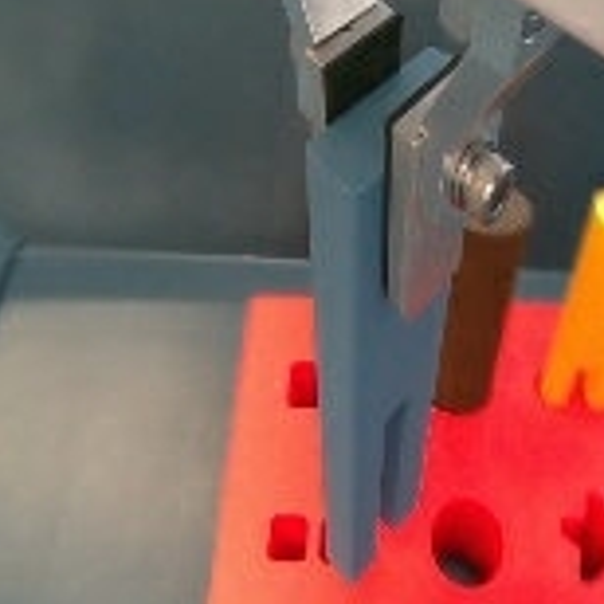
From where the picture was taken, the point at <464, 476> is about 305 mm away.
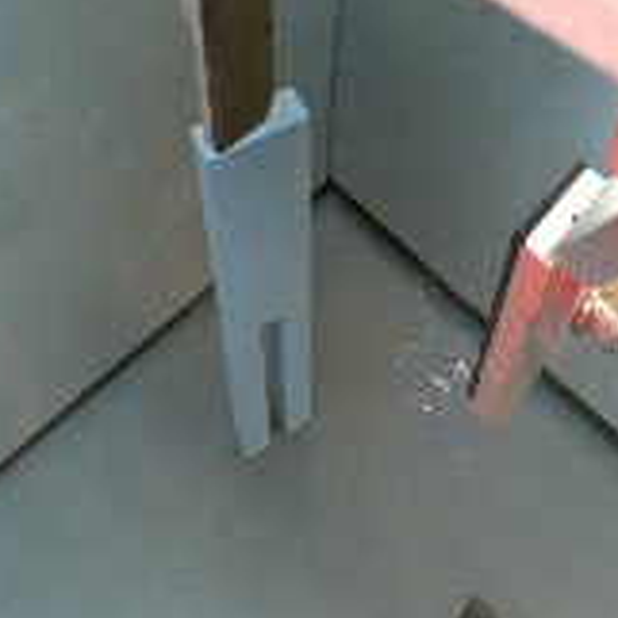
From where the picture was taken, the point at <44, 143> is about 323 mm away.
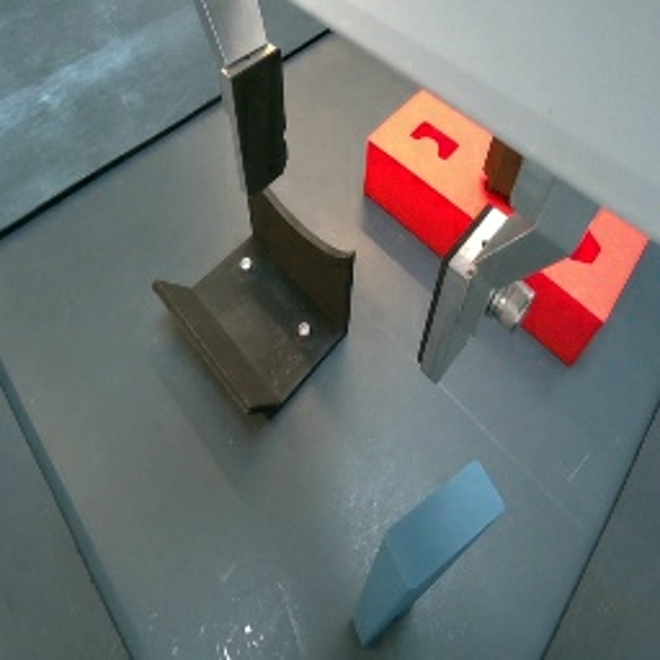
From where the picture was taken, the point at <297, 204> is about 413 mm away.
